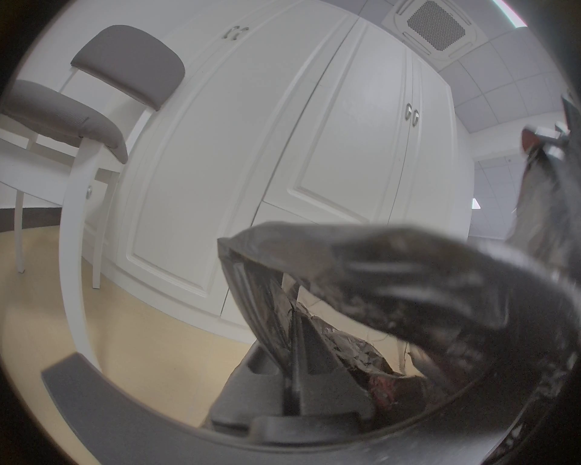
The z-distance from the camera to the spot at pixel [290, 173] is sixteen inches.
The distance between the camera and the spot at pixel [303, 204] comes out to sixteen inches.
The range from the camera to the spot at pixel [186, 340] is fourteen inches.
